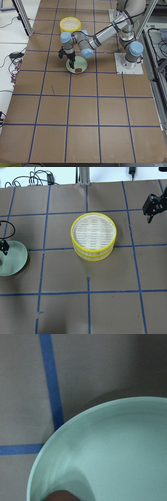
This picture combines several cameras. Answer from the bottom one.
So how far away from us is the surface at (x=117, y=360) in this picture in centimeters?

18.8cm

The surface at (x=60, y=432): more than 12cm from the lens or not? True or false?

true

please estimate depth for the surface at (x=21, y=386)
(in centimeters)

20.0cm

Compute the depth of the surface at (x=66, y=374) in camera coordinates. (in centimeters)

19.4cm

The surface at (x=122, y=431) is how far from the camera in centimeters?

19.7cm

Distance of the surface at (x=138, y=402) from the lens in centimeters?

18.4cm

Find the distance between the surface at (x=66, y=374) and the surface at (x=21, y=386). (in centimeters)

3.9cm

